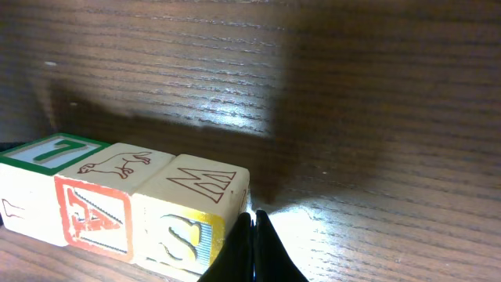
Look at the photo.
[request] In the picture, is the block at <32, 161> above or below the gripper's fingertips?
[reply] In the picture, the block at <32, 161> is above the gripper's fingertips.
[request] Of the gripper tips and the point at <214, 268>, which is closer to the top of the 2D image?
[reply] The gripper tips are nearer the top of the 2D image than the point at <214, 268>.
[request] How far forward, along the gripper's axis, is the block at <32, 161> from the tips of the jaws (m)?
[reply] Estimated 0.007 meters.
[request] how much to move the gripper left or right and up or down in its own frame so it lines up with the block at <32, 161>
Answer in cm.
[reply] Move the gripper 7.8 centimeters left and 2.6 centimeters up.
